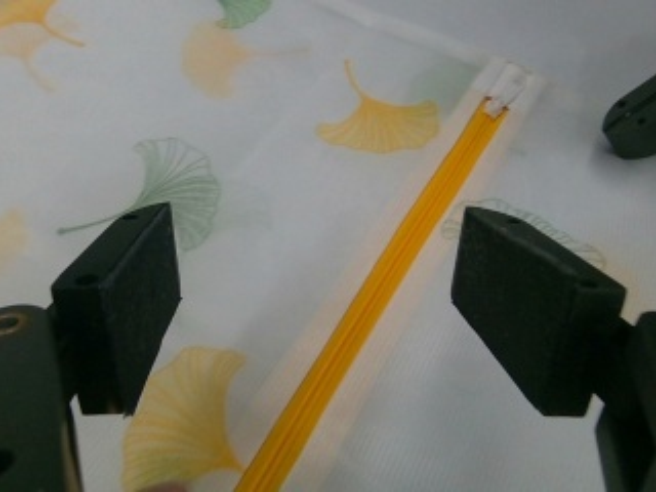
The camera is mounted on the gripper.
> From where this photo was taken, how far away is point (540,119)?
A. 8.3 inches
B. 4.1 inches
A
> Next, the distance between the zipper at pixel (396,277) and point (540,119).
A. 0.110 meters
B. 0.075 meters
A
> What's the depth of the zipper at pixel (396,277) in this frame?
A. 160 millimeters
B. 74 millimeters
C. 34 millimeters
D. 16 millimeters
A
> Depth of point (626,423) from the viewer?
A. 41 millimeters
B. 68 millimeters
B
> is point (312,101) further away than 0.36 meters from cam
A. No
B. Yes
A
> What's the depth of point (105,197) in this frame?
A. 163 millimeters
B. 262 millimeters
A
